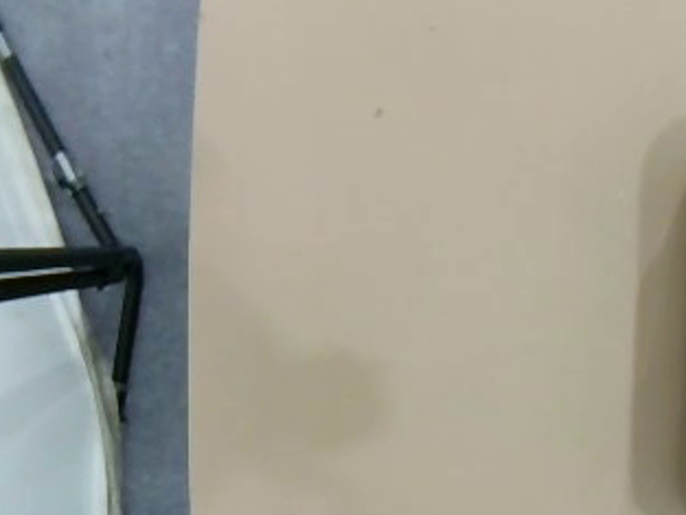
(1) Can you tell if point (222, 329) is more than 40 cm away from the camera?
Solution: No.
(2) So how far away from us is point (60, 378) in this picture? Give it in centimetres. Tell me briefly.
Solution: Relative to the camera, point (60, 378) sits at a depth of 106.1 cm.
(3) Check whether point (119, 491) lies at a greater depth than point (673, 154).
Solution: Yes.
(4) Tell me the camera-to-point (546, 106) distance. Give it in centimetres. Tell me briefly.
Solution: The range from the camera to point (546, 106) is 32.6 cm.
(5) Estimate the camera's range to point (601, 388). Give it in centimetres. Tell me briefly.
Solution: In this image, the depth of point (601, 388) is roughly 32.8 cm.
